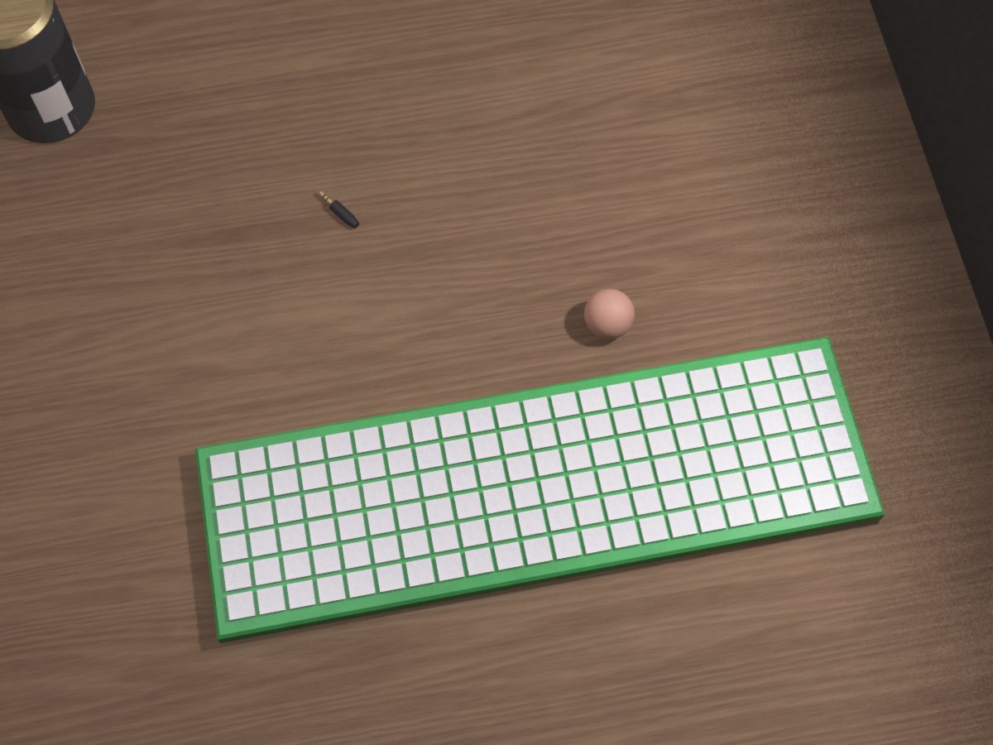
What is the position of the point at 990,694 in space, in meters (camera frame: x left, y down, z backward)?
(-0.309, 0.201, -0.899)

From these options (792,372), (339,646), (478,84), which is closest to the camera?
(339,646)

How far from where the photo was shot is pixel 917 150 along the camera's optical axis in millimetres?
1060

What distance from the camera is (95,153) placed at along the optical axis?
105.4cm

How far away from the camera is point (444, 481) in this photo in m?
0.936

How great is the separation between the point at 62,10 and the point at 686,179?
1.624 ft

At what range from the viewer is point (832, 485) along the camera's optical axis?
0.936 meters

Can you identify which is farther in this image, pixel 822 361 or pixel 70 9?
pixel 70 9

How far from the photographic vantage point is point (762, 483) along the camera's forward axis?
0.936m

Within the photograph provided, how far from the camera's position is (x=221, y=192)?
3.418ft

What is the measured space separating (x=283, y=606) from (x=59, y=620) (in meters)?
0.145

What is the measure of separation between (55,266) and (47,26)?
166 millimetres

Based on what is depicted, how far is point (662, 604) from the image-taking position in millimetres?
921

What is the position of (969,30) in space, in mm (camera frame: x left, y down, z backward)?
(-313, -226, -951)

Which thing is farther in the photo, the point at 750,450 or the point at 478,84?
the point at 478,84

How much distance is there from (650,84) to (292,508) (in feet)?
1.381

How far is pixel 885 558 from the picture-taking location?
93.4 centimetres
